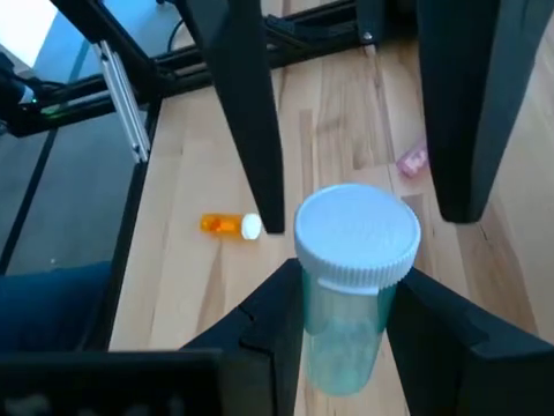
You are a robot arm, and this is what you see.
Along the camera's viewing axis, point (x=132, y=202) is 486 millimetres out.
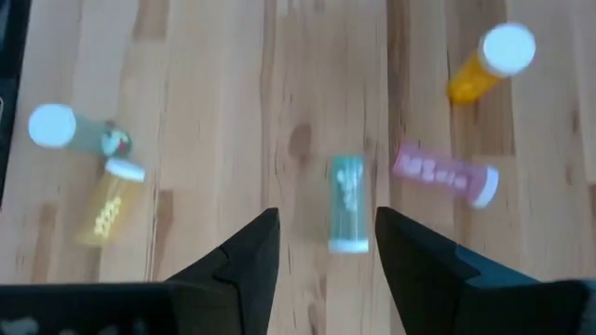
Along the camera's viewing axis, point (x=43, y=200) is 244 millimetres out.
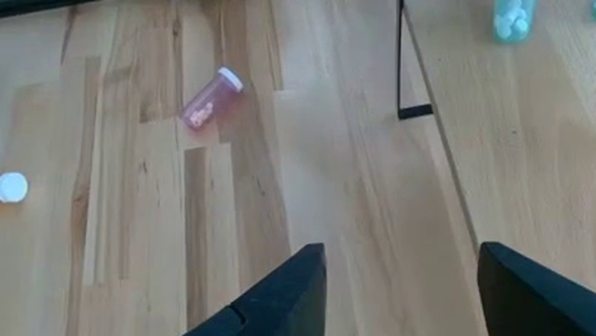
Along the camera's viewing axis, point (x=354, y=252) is 388 millimetres out.
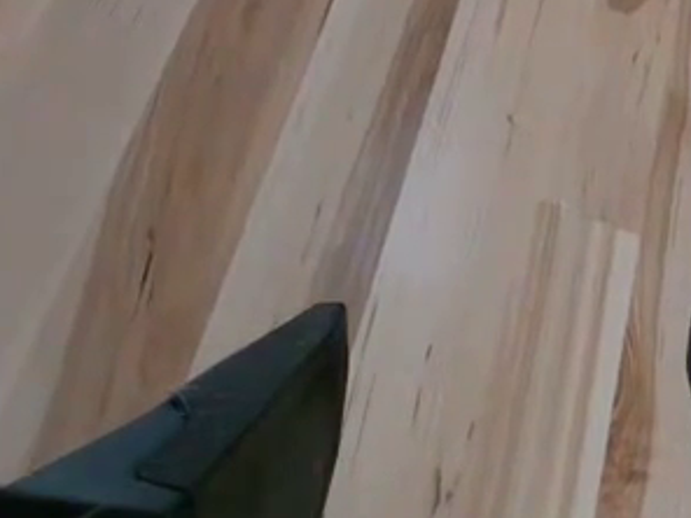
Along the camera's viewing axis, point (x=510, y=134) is 270 millimetres out.
